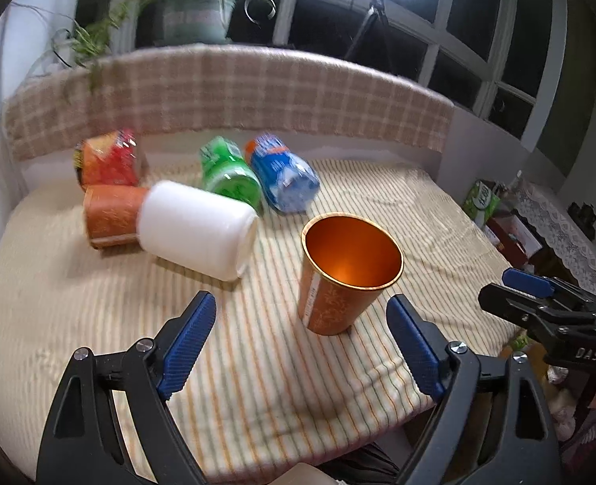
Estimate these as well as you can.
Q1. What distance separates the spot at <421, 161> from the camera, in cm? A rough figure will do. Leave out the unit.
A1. 53

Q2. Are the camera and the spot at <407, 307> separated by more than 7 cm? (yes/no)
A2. yes

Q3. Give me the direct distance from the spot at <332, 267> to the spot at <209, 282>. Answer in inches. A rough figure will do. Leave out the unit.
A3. 5

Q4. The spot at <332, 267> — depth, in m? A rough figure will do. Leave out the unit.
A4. 0.21

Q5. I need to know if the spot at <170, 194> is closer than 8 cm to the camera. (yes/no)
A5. no

